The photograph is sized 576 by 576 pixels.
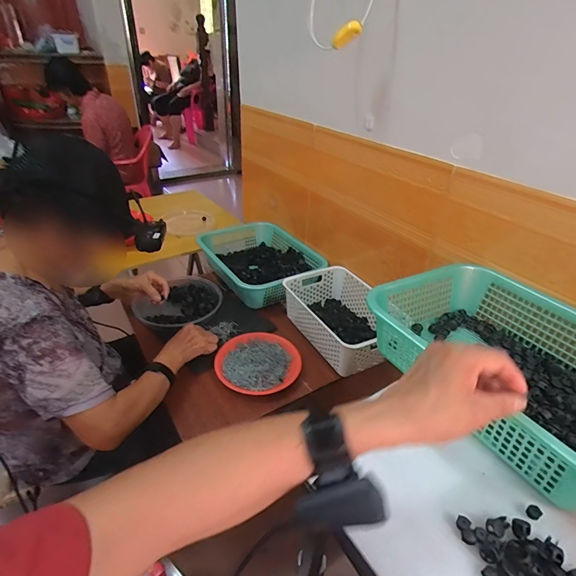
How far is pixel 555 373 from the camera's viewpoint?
57.1 centimetres

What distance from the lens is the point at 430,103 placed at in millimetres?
729

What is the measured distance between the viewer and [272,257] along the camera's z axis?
128.8cm

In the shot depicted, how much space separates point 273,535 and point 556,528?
789 mm

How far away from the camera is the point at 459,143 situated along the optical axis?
0.702 meters

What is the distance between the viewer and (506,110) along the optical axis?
2.030ft

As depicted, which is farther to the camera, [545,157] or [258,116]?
[258,116]

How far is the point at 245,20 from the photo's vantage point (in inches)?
53.89

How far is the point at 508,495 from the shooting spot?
41.6cm

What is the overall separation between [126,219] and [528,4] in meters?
0.832

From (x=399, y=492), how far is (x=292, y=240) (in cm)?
96.5

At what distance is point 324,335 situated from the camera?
33.94 inches

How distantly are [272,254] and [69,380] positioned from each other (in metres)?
0.816

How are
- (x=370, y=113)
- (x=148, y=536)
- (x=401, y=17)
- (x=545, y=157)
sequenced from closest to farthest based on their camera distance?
(x=148, y=536)
(x=545, y=157)
(x=401, y=17)
(x=370, y=113)

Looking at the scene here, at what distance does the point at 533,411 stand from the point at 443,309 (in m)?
0.246

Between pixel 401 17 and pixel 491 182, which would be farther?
pixel 401 17

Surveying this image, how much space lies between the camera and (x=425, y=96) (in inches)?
28.91

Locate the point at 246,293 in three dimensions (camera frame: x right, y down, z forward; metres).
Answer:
(-0.113, 0.014, 1.012)

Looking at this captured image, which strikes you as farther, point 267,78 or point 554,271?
point 267,78

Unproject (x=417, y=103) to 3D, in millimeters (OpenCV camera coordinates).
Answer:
(263, -376, 754)

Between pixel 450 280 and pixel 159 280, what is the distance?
698 millimetres

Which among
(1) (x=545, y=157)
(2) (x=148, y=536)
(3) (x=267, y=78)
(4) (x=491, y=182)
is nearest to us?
(2) (x=148, y=536)

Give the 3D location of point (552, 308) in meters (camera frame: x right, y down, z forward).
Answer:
(0.438, 0.035, 0.614)
